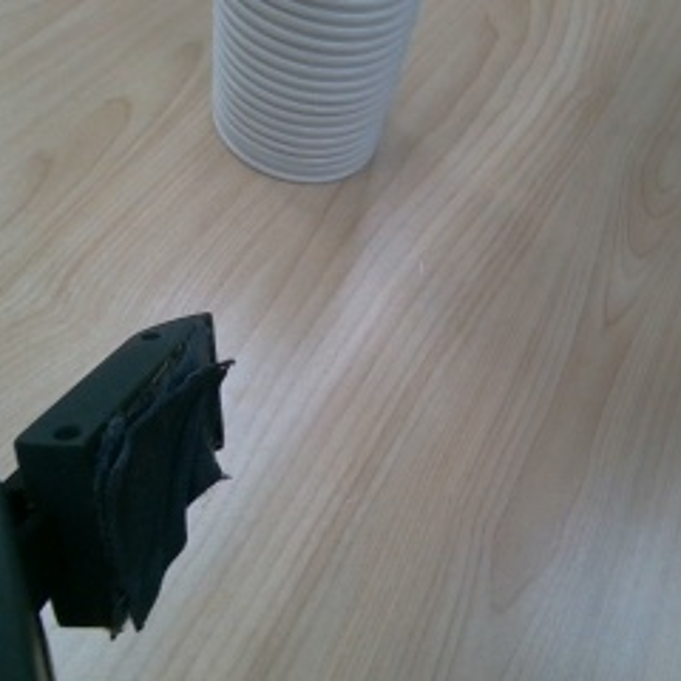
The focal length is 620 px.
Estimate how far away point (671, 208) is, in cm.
30.7
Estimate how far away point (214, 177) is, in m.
0.25
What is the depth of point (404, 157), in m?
0.28
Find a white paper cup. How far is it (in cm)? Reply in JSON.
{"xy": [310, 55], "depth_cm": 20.5}
